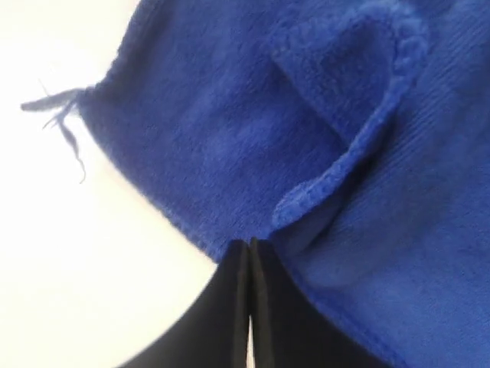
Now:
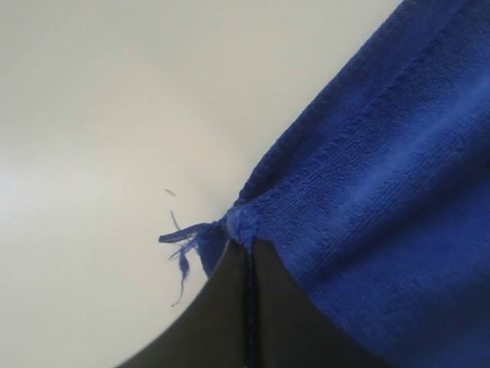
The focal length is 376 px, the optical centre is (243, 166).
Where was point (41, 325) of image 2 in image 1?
out of view
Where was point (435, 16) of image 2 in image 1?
out of view
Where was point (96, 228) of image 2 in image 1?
out of view
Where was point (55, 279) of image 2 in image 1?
out of view
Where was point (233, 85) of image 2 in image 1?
out of view
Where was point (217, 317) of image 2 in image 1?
on the gripper
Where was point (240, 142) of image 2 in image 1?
out of view
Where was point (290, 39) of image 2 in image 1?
out of view
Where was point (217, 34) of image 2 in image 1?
out of view
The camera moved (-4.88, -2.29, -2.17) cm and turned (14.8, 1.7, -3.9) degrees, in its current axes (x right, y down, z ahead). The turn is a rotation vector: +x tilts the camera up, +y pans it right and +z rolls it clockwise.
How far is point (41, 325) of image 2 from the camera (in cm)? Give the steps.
Same point in image 1: out of view, so can't triangulate
Estimated depth ≈ 22.2 cm
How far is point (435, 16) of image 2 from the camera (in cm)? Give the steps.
Same point in image 1: out of view, so can't triangulate
Estimated depth ≈ 16.4 cm
